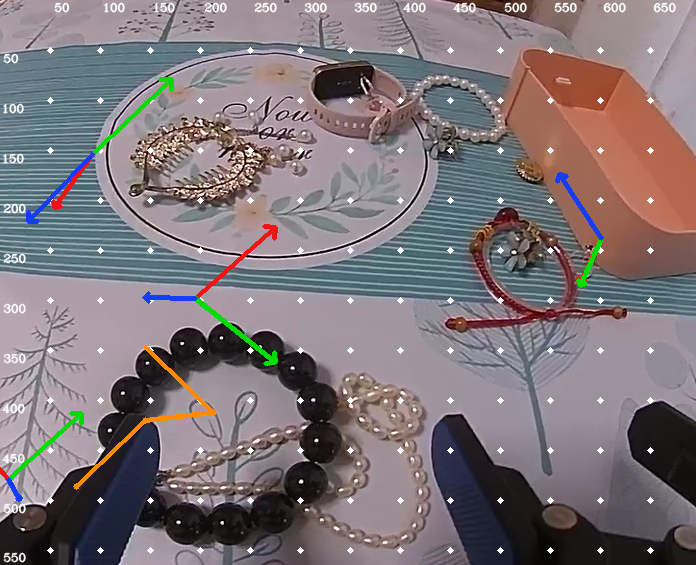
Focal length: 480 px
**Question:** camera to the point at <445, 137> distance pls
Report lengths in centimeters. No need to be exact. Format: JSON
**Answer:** {"value_cm": 29}

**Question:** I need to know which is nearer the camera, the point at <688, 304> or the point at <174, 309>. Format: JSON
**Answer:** {"value": "point at <174, 309>"}

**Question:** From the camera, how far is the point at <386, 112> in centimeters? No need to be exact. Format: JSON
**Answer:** {"value_cm": 28}

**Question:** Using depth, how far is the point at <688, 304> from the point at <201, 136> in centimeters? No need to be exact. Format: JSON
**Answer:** {"value_cm": 33}

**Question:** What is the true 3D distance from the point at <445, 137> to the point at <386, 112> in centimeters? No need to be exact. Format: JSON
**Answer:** {"value_cm": 4}

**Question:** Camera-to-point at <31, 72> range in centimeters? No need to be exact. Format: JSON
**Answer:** {"value_cm": 29}

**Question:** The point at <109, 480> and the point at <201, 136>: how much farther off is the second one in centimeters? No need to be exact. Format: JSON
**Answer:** {"value_cm": 19}

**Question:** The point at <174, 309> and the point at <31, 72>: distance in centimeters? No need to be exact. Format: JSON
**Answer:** {"value_cm": 26}

